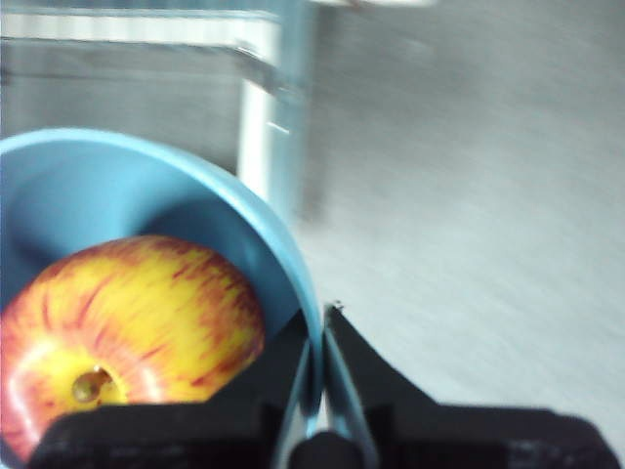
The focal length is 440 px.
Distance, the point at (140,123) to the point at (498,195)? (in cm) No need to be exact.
26 centimetres
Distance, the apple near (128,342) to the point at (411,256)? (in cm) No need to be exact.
21 centimetres
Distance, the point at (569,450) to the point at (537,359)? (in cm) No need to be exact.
25 centimetres
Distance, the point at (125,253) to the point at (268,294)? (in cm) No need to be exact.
5 centimetres
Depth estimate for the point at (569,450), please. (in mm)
53 millimetres
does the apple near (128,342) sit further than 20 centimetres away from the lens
no
